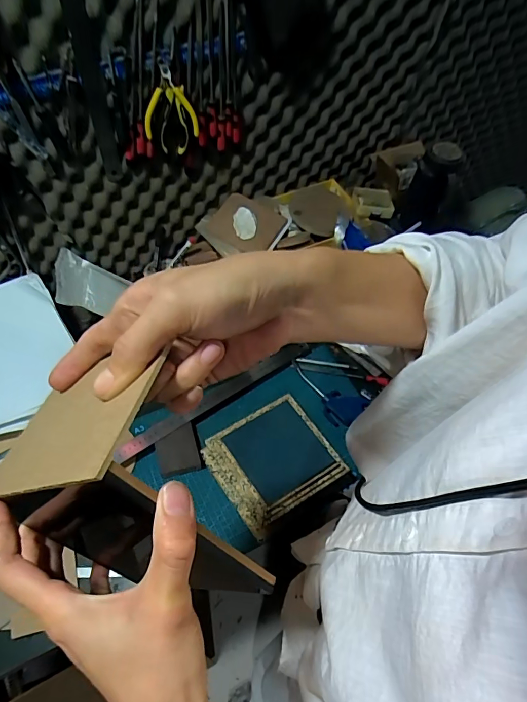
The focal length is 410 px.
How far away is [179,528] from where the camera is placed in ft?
0.551

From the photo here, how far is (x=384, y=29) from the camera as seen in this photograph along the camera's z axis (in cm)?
87.3

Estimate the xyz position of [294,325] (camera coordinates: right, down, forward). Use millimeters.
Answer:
(17, -9, 241)

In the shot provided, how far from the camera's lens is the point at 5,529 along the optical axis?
199mm

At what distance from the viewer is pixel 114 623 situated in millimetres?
166

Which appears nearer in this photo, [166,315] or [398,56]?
[166,315]

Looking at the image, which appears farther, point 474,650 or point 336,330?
point 336,330

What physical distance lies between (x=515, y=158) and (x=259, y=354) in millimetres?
1506

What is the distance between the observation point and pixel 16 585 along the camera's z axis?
0.594ft

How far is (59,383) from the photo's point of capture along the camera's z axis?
0.860 feet

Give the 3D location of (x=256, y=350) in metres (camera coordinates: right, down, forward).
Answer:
(-0.005, 0.004, 0.241)

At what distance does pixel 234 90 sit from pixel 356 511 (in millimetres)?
702

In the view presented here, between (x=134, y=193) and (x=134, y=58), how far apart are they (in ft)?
0.626

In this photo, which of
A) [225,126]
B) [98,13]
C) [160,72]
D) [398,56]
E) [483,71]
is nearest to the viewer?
[98,13]

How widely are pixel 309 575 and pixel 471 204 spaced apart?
4.295 feet

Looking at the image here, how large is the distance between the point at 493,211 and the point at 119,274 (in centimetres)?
112.2

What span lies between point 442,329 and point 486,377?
0.140ft

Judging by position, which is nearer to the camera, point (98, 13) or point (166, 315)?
point (166, 315)

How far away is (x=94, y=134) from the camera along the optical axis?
682mm

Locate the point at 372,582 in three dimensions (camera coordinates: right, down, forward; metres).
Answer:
(0.077, 0.167, 0.263)

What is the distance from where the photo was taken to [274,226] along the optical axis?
0.881 metres

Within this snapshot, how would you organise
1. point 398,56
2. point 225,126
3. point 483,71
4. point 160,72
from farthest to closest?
point 483,71 → point 398,56 → point 225,126 → point 160,72

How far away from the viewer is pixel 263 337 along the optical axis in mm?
237
